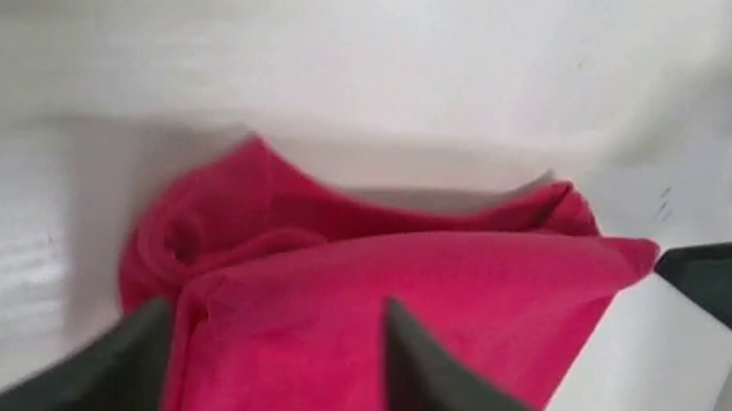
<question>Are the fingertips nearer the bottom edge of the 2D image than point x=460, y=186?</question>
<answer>yes</answer>
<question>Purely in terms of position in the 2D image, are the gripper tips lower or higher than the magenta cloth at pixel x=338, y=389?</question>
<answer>higher</answer>
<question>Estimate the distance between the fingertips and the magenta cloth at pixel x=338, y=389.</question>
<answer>9.1cm</answer>
